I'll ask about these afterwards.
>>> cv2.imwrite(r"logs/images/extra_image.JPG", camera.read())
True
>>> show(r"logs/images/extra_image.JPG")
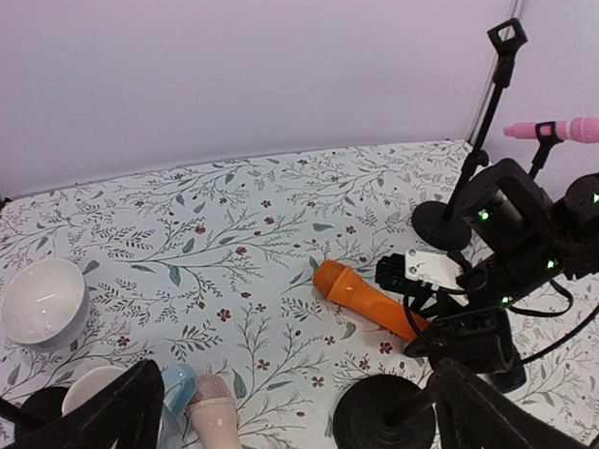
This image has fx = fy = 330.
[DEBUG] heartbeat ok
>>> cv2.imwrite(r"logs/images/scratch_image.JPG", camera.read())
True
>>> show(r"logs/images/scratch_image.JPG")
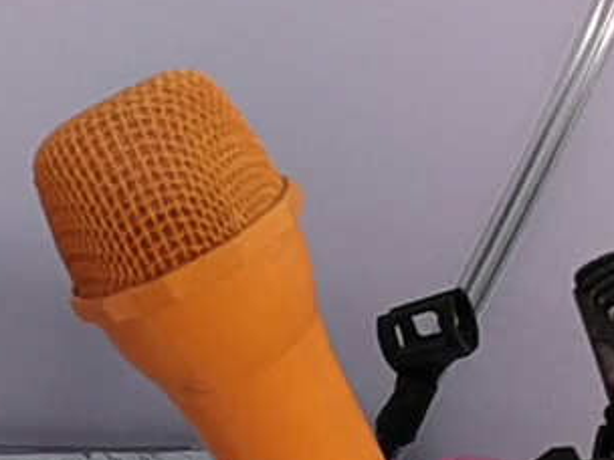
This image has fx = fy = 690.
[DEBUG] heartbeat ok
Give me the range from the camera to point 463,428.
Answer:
approximately 0.820 m
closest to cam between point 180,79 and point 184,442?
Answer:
point 180,79
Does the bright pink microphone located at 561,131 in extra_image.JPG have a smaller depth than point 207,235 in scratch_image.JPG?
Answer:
no
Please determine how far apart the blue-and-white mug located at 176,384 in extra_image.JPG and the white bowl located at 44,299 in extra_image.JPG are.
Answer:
approximately 0.236 m
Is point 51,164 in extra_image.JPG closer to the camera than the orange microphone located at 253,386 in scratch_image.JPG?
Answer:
no
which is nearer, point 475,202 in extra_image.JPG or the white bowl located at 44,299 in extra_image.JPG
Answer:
point 475,202 in extra_image.JPG
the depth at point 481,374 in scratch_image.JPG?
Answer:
approximately 0.813 m
